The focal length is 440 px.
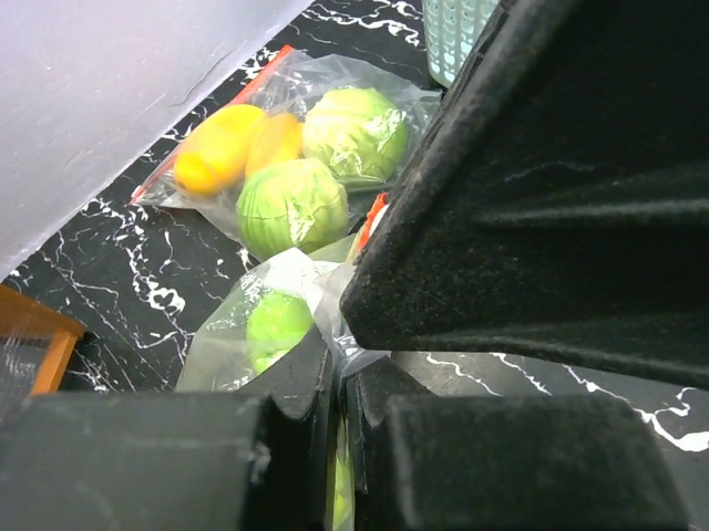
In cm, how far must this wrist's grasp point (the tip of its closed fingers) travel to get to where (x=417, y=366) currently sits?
21.8

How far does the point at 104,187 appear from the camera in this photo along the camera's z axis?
50.7cm

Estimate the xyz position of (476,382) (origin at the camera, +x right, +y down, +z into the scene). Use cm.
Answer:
(10.1, 8.9, 33.7)

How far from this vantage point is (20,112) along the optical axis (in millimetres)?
416

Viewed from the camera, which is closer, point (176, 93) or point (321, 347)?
point (321, 347)

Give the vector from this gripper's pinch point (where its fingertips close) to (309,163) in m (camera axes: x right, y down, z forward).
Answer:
(-0.029, -0.106, 0.211)

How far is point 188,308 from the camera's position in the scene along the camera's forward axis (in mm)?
409

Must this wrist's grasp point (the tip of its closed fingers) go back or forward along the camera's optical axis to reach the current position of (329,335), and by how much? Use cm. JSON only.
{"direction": "back", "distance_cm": 4.2}

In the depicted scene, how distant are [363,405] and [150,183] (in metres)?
0.445

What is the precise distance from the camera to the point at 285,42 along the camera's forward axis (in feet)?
1.889

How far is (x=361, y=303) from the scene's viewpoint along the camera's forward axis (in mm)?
69

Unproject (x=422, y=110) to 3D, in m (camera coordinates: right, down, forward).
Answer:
(0.070, -0.145, 0.397)

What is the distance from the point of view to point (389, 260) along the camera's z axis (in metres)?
0.061

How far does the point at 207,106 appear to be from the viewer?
1.773 ft

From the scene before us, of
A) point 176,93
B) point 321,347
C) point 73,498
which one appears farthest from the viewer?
point 176,93

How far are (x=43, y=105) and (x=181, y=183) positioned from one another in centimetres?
15.7

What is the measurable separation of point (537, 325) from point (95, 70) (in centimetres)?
53.0

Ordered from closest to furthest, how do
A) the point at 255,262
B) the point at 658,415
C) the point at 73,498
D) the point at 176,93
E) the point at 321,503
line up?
the point at 73,498
the point at 321,503
the point at 658,415
the point at 255,262
the point at 176,93

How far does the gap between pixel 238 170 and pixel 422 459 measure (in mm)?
426

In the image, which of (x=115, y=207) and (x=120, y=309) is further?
(x=115, y=207)

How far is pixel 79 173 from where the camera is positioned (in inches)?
18.99

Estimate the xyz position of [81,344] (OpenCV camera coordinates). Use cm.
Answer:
(-25.2, 7.3, 40.9)

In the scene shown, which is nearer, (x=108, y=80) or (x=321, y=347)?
(x=321, y=347)

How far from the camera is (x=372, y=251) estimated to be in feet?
0.209

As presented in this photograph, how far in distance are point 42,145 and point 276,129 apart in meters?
0.246

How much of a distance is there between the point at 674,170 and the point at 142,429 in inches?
2.12

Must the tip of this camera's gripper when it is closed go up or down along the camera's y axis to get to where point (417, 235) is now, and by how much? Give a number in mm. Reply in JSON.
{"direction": "up", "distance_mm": 23}
